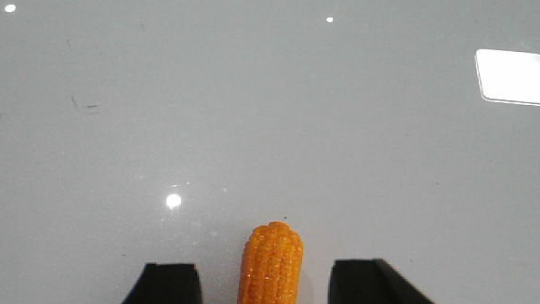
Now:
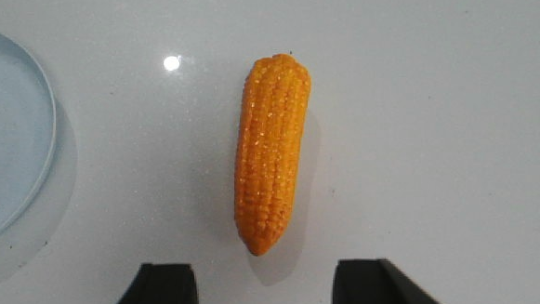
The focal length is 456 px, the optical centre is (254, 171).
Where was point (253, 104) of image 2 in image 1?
[251, 269]
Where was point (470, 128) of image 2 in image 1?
[453, 291]
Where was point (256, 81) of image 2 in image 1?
[255, 247]
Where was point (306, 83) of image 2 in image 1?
[298, 248]
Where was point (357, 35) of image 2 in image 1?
[343, 203]
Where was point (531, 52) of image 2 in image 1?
[499, 220]
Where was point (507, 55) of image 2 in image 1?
[479, 222]
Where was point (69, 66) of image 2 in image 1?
[87, 230]
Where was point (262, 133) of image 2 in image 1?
[259, 296]
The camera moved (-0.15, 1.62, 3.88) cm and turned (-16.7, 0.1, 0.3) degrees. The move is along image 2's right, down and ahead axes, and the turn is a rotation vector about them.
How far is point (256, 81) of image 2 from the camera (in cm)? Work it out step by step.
Match in image 1: (255, 247)
Lens distortion: small
Corrected for the turn = (255, 247) rotated by (16.7, -0.1, -0.3) degrees = (254, 113)
Parallax in y = 113 − 81 = 32 px
Pixels from centre = 113 − 171 = -58 px
Depth = (focal length × move down − pixels from centre × move ahead) ÷ parallax = (456 × 1.62 − (-58) × 3.88) ÷ 32 = (738.72 − (-225.04)) ÷ 32 = 963.76 ÷ 32 = 30.1 cm
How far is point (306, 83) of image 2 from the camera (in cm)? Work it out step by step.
Match in image 1: (298, 248)
Lens distortion: small
Corrected for the turn = (298, 248) rotated by (16.7, -0.1, -0.3) degrees = (297, 114)
Parallax in y = 114 − 83 = 31 px
Pixels from centre = 114 − 171 = -57 px
Depth = (focal length × move down − pixels from centre × move ahead) ÷ parallax = (456 × 1.62 − (-57) × 3.88) ÷ 31 = (738.72 − (-221.16)) ÷ 31 = 959.88 ÷ 31 = 31.0 cm
